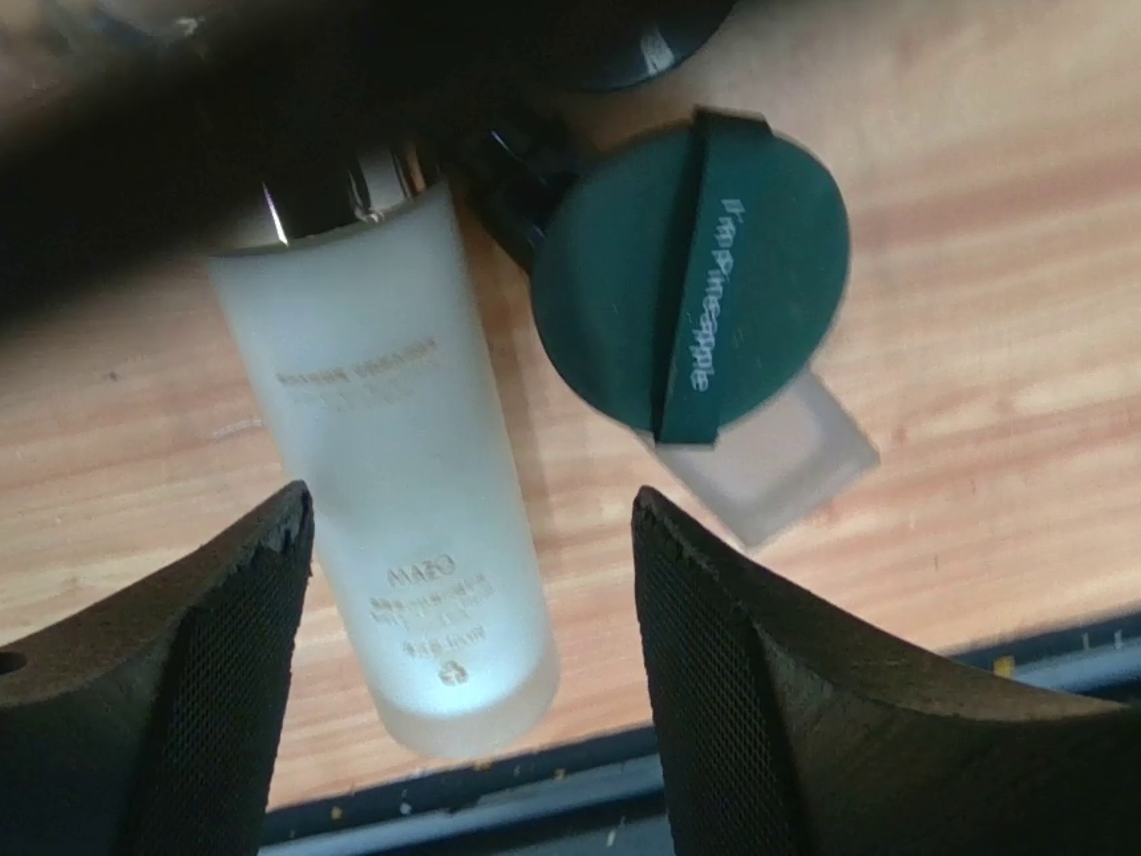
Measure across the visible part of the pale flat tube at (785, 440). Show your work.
True size ≈ 3.1 cm
Edges: (701, 501), (838, 403)
Size in the image = √((838 - 701)² + (501 - 403)²) = 168 px
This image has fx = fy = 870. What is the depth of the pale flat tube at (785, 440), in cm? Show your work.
Depth = focal length · true size / size in the image = 870 · 3.1 / 168 = 16.1 cm
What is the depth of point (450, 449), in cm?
14.8
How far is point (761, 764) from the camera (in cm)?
7.9
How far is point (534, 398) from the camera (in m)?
0.187
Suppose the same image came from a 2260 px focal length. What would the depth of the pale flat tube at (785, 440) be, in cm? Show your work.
Depth = focal length · true size / size in the image = 2260 · 3.1 / 168 = 41.7 cm
